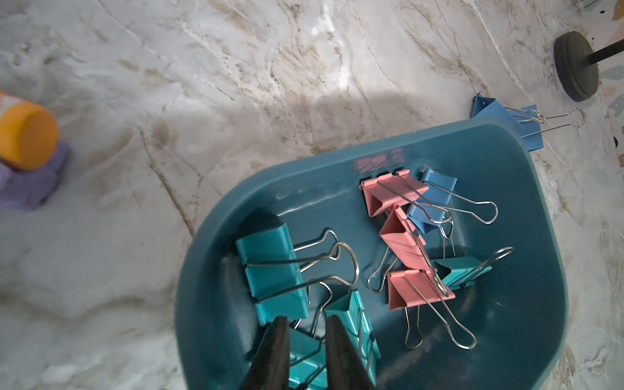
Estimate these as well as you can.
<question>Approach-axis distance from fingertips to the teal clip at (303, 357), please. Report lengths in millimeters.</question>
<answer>15 mm</answer>
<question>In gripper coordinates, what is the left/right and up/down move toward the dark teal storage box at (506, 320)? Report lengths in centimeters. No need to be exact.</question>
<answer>17 cm to the right, then 8 cm down</answer>
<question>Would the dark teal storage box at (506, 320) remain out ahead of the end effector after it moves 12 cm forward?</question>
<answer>no</answer>
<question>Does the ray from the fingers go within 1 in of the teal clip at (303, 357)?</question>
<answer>no</answer>
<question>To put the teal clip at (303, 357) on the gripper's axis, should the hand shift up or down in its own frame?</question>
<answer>down</answer>
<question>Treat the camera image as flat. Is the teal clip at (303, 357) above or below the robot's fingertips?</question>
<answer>below</answer>
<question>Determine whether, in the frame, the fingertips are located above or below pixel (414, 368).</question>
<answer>above</answer>
